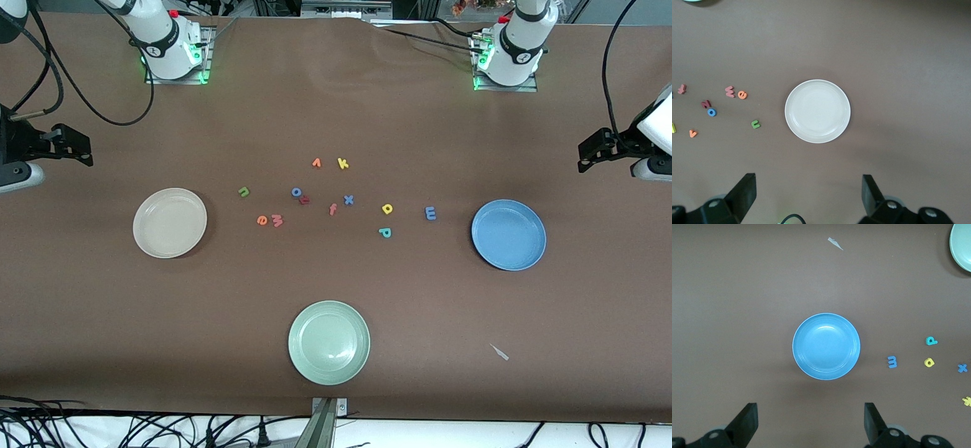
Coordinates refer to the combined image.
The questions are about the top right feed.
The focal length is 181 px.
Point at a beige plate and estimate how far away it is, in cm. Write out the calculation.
Location: (816, 111)
Edge pixels: (784, 111), (850, 111)
Span in pixels = 850 - 784 = 66 px
True span ≈ 19.9 cm
Distance = focal length × true span / span in pixels = 181 × 19.9 / 66 = 54.6 cm
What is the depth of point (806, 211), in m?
0.665
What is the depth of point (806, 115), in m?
0.570
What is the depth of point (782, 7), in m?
0.505
